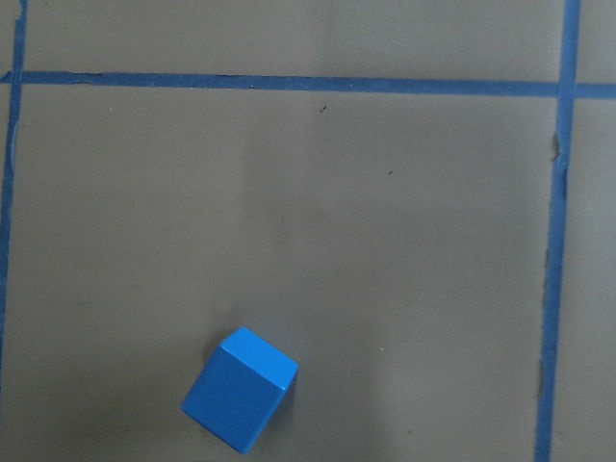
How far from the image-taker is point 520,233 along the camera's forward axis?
296mm

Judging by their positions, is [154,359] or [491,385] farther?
[154,359]

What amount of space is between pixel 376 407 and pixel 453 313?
0.277 ft

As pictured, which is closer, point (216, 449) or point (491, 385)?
point (491, 385)

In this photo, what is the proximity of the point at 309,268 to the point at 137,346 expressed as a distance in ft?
0.469

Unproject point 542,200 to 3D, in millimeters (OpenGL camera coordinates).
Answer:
(154, 19, -294)

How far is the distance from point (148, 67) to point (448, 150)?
8.90 inches

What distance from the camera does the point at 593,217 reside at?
0.290 m

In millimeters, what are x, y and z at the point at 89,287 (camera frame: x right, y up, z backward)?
(-166, -44, -337)

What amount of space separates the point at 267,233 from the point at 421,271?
4.37 inches

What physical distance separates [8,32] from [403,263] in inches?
13.92

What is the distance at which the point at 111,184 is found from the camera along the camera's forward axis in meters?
0.335

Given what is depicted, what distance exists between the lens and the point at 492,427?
298mm

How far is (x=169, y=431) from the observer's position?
0.329 m

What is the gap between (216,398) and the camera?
0.273 m

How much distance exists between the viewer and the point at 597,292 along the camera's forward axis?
0.950 feet

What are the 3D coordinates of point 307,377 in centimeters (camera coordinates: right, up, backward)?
(-0.1, -10.5, -31.5)

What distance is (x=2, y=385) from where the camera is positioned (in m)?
0.347

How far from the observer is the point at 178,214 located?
328mm

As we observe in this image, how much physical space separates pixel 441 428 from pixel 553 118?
22.1cm

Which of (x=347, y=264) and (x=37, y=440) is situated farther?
(x=37, y=440)
